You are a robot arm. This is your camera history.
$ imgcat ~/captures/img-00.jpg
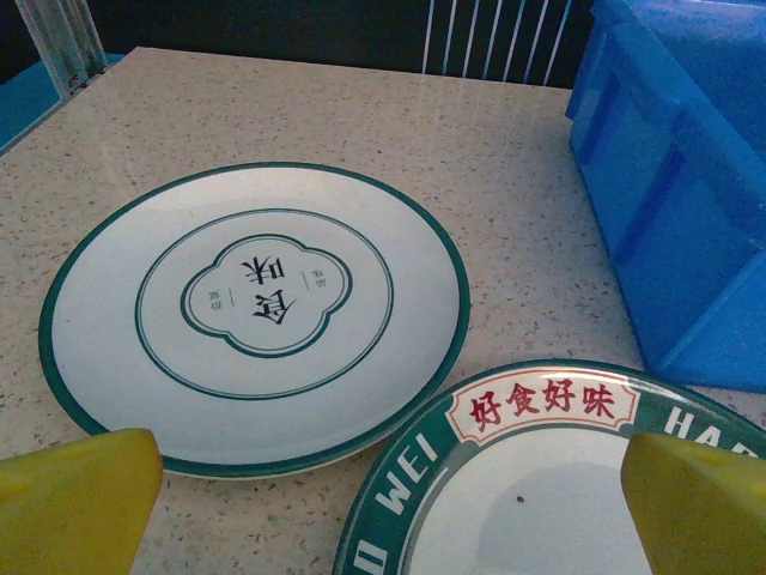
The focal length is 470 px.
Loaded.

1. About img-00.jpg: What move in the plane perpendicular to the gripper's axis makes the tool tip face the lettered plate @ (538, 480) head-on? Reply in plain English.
The offset is 5.4 centimetres to the right and 6.4 centimetres down.
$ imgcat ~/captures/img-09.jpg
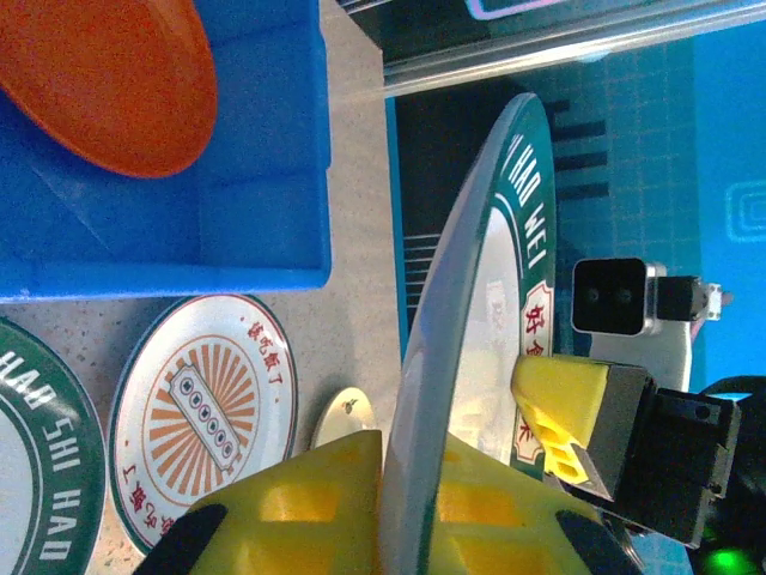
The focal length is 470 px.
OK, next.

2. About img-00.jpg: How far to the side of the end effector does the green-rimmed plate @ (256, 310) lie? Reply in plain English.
Best guess: 6.1 centimetres to the left.
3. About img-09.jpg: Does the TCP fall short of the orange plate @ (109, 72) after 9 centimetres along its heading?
Yes.
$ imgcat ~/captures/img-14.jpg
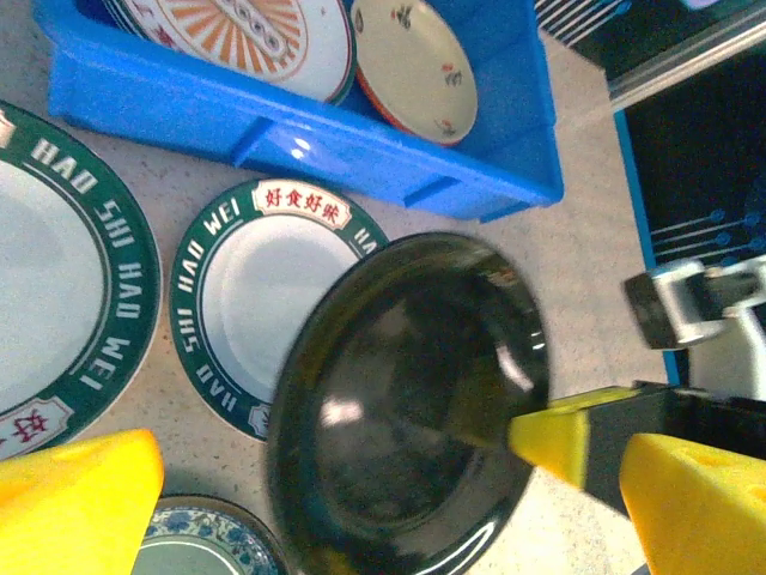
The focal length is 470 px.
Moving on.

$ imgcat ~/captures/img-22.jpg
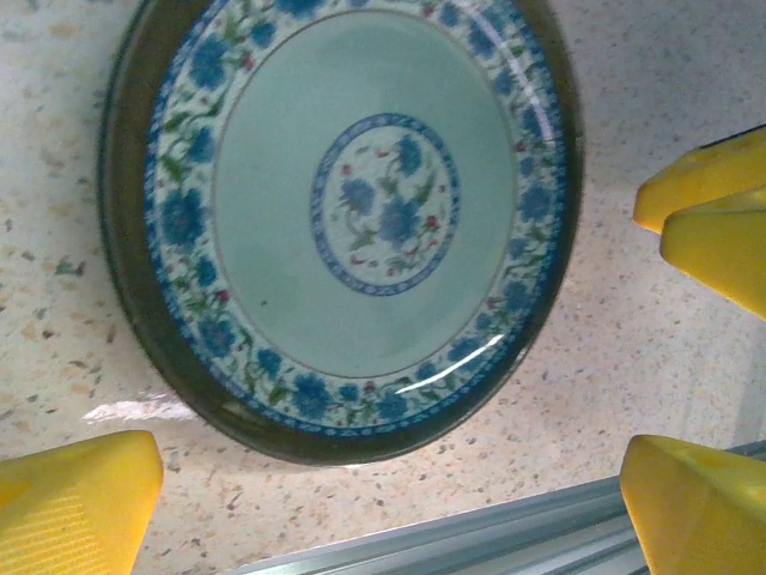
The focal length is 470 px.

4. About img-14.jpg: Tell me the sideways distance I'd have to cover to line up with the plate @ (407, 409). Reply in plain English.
0.8 centimetres to the right, approximately.
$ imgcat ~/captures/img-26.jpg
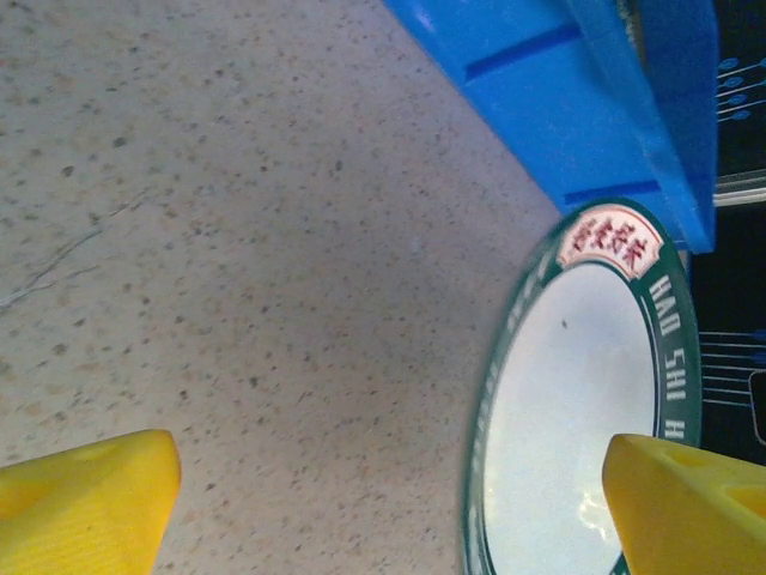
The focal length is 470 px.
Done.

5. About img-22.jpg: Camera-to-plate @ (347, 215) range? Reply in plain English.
The camera is 13.6 centimetres from the plate @ (347, 215).
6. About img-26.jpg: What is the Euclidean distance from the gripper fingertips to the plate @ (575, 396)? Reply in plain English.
That's about 10.8 centimetres.
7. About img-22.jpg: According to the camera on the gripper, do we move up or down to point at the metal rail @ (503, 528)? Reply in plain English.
Down, as the camera sees it.
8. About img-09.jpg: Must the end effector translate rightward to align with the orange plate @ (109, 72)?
No.
